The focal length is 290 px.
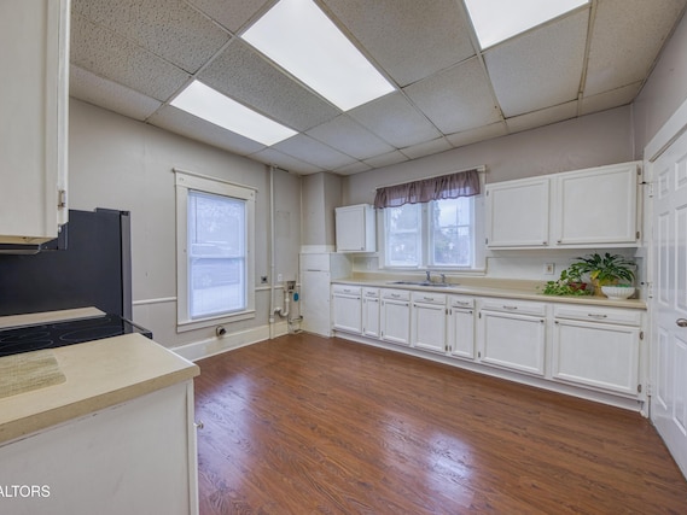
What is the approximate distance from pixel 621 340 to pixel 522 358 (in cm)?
74

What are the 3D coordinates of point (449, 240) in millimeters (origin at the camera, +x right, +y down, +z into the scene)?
(1414, -232, 3972)

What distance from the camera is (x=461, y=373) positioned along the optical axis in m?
3.21

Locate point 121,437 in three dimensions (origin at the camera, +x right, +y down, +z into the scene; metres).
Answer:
(-0.67, 0.54, 0.82)

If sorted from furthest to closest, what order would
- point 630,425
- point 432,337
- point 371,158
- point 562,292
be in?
point 371,158 > point 432,337 > point 562,292 > point 630,425

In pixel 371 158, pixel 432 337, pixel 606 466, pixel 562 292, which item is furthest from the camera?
pixel 371 158

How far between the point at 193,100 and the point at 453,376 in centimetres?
373

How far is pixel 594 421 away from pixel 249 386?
9.44 ft

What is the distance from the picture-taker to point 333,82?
2.35 m

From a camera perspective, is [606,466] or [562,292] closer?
[606,466]

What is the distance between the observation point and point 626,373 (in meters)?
2.45

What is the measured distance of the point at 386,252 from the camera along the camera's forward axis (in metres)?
4.57

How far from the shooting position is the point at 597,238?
274cm

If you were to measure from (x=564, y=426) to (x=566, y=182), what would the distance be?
83.5 inches

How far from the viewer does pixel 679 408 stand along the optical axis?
6.00 feet

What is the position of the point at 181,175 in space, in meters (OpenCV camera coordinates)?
(-1.90, -0.96, 3.24)

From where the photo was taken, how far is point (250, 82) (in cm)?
227

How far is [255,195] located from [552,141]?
3626 mm

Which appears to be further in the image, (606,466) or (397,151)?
(397,151)

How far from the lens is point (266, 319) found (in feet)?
14.2

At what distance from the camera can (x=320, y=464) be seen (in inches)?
69.3

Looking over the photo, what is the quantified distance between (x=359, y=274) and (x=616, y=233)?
3112mm

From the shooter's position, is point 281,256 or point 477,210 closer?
point 477,210
